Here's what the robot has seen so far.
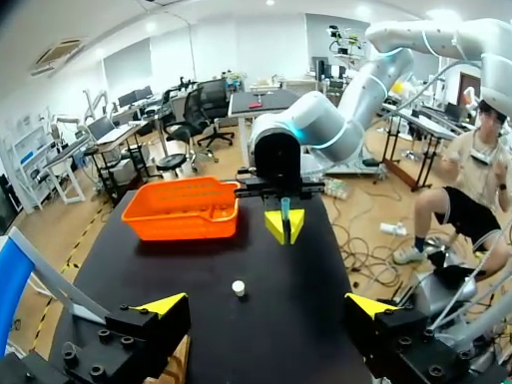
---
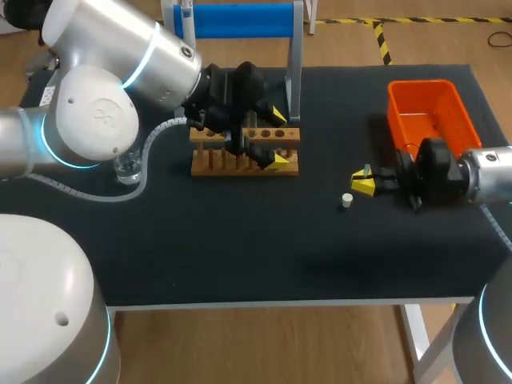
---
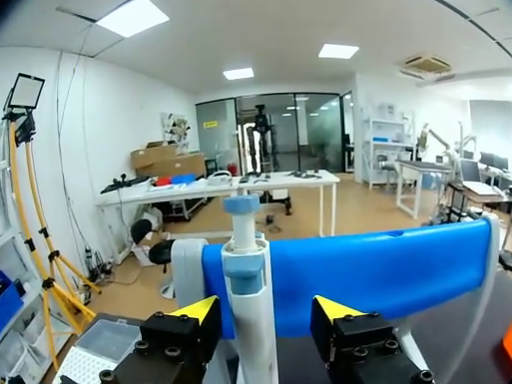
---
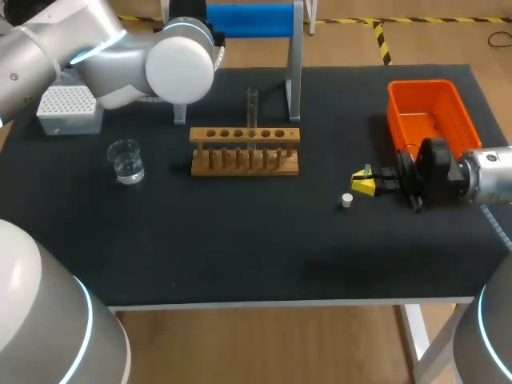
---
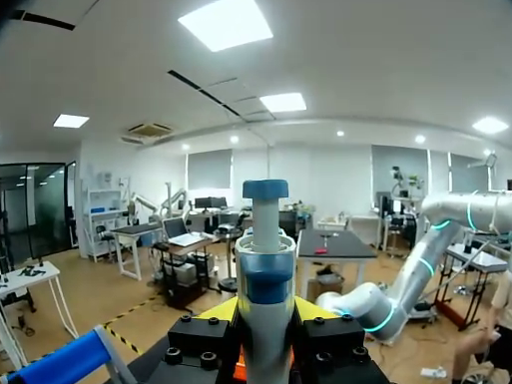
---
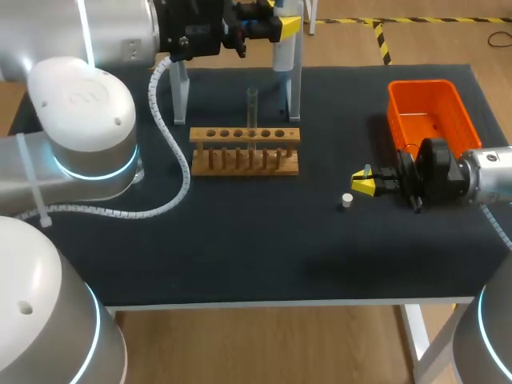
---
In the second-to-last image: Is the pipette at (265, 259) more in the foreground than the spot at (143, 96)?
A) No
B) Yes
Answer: B) Yes
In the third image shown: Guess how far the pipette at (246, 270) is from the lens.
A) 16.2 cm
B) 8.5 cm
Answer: B) 8.5 cm
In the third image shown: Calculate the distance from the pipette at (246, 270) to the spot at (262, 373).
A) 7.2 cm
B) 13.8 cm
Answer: A) 7.2 cm
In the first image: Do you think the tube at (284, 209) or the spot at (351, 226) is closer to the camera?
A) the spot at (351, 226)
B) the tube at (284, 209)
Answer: B) the tube at (284, 209)
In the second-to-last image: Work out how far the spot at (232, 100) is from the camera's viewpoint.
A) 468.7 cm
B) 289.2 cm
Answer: B) 289.2 cm
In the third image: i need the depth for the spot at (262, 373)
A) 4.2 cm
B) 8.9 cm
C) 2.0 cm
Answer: B) 8.9 cm
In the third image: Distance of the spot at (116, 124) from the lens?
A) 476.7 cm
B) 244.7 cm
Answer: B) 244.7 cm
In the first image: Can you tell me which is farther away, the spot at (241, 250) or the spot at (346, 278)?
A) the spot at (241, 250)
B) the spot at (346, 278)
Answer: A) the spot at (241, 250)
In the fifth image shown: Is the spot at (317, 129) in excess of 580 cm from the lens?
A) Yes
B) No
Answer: B) No
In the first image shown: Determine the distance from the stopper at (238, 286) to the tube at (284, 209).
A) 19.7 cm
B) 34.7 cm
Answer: A) 19.7 cm
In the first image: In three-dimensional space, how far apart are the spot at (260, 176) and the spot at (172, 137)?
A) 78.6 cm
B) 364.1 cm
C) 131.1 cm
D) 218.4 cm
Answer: D) 218.4 cm
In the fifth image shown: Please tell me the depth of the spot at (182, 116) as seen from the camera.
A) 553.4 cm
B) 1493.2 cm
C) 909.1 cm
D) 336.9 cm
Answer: D) 336.9 cm
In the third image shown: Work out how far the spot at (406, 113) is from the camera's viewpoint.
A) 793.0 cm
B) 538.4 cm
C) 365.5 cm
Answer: C) 365.5 cm
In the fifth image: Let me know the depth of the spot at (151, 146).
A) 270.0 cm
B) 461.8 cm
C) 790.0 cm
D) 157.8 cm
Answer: B) 461.8 cm
